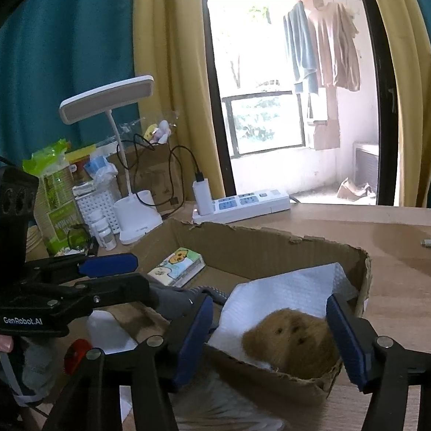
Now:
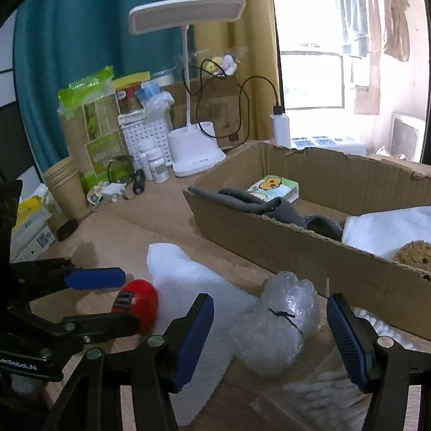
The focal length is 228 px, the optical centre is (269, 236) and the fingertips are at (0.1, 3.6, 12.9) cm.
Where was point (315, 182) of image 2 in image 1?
[215, 251]
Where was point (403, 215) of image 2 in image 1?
[284, 279]
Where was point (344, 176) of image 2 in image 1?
[235, 245]
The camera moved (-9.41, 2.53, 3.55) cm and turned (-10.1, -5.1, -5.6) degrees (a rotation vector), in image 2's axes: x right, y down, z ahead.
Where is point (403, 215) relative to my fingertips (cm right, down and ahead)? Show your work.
In image 1: (284, 279)
Lens distortion: too large to triangulate
Estimated depth ≈ 18.8 cm
Right of the camera ≈ 12.7 cm
Down from the camera ≈ -2.0 cm
Offset = (right, down, depth) - fingertips = (12.7, -2.0, 18.8) - (0.1, 3.6, 12.9) = (12.6, -5.6, 5.9) cm
Would closing now pinch that exact spot? no
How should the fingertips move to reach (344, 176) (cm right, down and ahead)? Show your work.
In image 1: (235, 245)
Lens distortion: too large to triangulate
Estimated depth ≈ 22.4 cm
Right of the camera ≈ 7.9 cm
Down from the camera ≈ -6.4 cm
Offset = (right, down, depth) - fingertips = (7.9, -6.4, 22.4) - (0.1, 3.6, 12.9) = (7.8, -10.0, 9.5) cm
Would closing now pinch that exact spot? no
